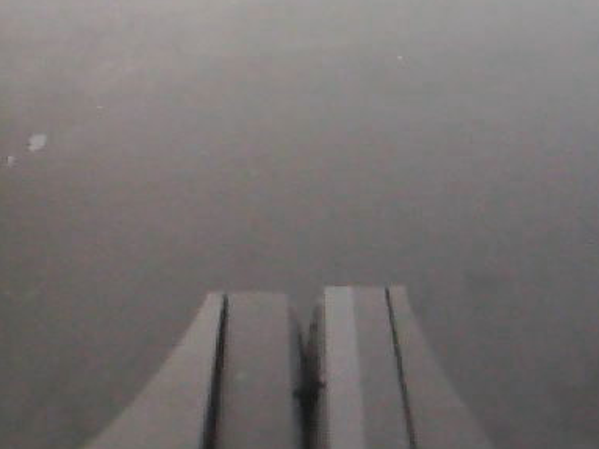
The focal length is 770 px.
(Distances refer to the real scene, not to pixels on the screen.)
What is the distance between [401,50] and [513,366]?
22.7 cm

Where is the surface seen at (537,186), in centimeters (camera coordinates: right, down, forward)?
(10.7, -1.7, 34.7)

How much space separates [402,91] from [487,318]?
161 mm

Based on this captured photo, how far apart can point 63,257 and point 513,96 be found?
238mm

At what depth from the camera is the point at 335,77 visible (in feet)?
1.396

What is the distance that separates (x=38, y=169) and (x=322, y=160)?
13.8cm

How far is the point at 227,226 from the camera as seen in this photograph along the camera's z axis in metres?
0.339

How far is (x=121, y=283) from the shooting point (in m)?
0.316

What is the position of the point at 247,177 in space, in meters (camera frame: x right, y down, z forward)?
(-0.024, -0.022, 0.364)

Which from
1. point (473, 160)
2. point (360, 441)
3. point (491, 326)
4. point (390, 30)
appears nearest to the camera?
point (360, 441)

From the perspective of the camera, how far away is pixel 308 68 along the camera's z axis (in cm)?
43.5

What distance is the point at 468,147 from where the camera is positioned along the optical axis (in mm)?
371

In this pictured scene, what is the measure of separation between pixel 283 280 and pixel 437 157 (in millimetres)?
106

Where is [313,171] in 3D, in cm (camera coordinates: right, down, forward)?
(0.7, -2.5, 36.4)

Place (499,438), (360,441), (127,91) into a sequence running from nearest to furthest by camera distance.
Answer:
1. (360,441)
2. (499,438)
3. (127,91)

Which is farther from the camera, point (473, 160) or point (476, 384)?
point (473, 160)

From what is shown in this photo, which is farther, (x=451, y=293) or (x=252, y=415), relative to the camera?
(x=451, y=293)

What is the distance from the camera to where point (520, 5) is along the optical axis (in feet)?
1.568

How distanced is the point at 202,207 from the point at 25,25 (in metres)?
0.232

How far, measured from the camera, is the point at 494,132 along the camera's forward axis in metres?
0.378

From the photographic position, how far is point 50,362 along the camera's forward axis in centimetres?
28.8

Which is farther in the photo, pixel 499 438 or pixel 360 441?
pixel 499 438

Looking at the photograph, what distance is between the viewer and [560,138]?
37.2cm
